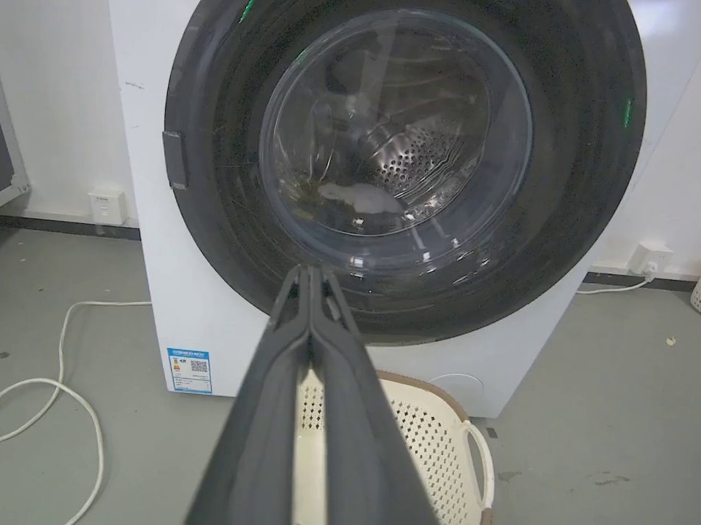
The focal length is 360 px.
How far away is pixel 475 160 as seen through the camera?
45.8 cm

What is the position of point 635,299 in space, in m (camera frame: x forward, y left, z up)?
(1.187, -0.910, -0.119)

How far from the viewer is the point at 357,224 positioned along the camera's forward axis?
1.632ft

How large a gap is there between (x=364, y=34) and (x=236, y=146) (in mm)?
177

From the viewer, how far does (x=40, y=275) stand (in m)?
0.84

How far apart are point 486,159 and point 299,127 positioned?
0.23 meters

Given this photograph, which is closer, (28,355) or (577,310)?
(28,355)

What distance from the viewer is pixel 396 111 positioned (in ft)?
1.41

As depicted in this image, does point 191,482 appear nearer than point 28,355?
Yes

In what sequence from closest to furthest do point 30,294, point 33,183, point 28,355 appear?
point 28,355 → point 30,294 → point 33,183

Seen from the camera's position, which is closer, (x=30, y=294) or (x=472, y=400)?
(x=472, y=400)

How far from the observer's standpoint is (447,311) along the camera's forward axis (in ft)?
1.59

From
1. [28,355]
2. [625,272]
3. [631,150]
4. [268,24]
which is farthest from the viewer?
[625,272]

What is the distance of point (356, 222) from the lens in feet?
1.63

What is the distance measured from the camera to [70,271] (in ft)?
2.87

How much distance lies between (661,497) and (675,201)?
85.5cm

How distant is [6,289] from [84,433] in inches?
20.44

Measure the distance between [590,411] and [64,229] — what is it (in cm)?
148.1

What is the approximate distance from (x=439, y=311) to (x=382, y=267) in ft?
0.31

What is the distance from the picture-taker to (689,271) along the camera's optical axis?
1.23 metres

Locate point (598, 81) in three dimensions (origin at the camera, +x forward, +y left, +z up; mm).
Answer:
(362, -239, 175)

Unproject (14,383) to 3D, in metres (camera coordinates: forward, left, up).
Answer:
(0.583, 0.626, -0.226)

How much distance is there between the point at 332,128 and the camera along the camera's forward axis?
1.430 feet
